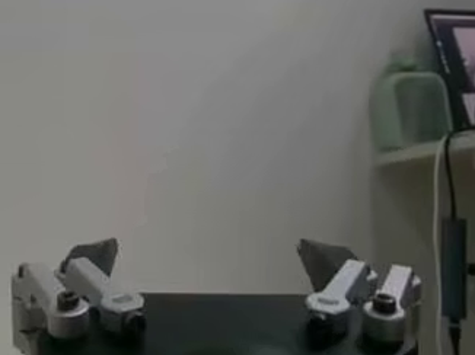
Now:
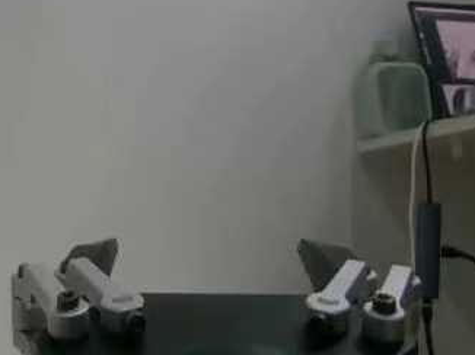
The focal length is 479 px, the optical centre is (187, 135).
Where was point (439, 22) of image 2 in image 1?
[456, 29]
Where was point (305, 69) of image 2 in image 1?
[320, 81]
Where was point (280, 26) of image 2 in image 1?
[294, 39]
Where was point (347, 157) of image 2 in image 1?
[366, 171]
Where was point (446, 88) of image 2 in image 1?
[466, 97]
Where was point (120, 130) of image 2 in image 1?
[135, 149]
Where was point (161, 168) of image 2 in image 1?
[176, 186]
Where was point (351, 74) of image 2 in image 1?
[368, 86]
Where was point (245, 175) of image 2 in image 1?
[262, 191]
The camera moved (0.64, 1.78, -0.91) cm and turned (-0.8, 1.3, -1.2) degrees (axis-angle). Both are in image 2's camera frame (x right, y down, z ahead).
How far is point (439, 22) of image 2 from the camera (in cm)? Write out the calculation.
Match in image 1: (456, 29)
Lens distortion: small
Corrected for the turn = (456, 29) rotated by (0.8, -1.3, 1.2) degrees = (445, 29)
Parallax in y = 29 - 22 = 7 px, too small to triangulate
Depth by eye ~ 91.6 cm
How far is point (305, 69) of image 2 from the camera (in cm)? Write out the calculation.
Match in image 1: (320, 81)
Lens distortion: small
Corrected for the turn = (320, 81) rotated by (0.8, -1.3, 1.2) degrees = (310, 77)
Parallax in y = 77 - 69 = 8 px, too small to triangulate
Depth by eye ~ 84.6 cm
